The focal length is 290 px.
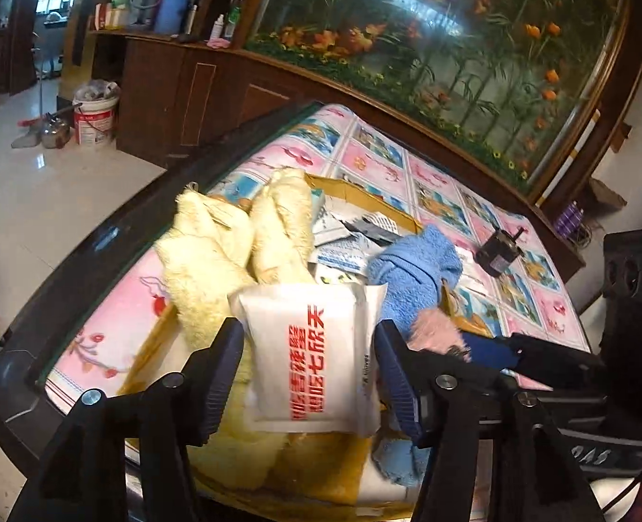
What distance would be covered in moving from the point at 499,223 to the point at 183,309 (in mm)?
746

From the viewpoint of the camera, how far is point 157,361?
0.135 m

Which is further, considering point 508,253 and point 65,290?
point 508,253

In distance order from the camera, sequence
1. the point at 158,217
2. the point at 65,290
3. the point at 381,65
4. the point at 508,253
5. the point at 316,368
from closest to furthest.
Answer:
1. the point at 316,368
2. the point at 65,290
3. the point at 158,217
4. the point at 508,253
5. the point at 381,65

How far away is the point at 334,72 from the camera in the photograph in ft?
3.854

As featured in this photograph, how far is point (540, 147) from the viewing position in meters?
1.195

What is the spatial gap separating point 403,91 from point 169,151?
1262mm

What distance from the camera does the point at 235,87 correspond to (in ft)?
4.040

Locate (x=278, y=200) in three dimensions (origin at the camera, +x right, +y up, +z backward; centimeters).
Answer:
(-2.9, 4.1, -19.4)

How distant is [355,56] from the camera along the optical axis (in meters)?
1.121

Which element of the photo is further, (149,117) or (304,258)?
(149,117)

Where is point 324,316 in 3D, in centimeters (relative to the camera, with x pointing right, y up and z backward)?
(0.1, -2.3, -11.8)

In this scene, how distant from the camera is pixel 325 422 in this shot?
118 millimetres

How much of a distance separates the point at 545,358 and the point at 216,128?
1.629 metres

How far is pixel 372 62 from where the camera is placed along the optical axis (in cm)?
113.7

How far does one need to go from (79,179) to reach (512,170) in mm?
2326

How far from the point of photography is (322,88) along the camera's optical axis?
1.192 meters

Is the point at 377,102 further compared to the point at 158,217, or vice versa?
the point at 377,102

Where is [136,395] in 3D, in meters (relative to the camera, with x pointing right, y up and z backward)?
(-0.056, -0.042, -0.069)

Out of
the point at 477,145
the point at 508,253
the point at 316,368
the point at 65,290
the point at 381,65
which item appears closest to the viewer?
the point at 316,368

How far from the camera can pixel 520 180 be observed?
130.4 centimetres

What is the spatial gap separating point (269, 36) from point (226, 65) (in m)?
0.259

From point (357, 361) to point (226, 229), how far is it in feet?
0.369
